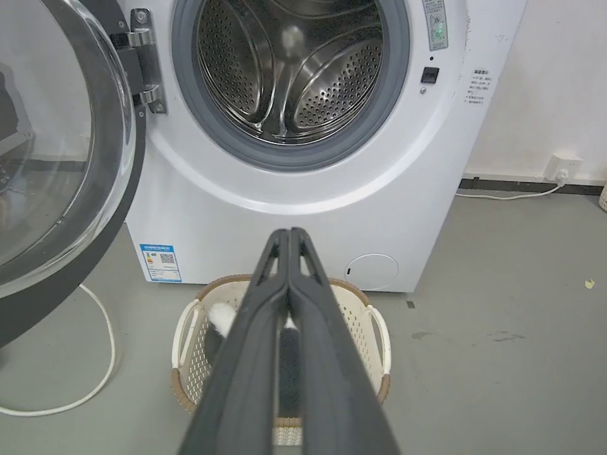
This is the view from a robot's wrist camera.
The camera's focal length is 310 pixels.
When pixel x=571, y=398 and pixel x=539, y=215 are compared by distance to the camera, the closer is pixel x=571, y=398.
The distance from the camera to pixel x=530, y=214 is 1058mm.
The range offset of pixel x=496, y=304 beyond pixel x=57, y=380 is 208mm.
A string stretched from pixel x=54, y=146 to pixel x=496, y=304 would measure 889mm.
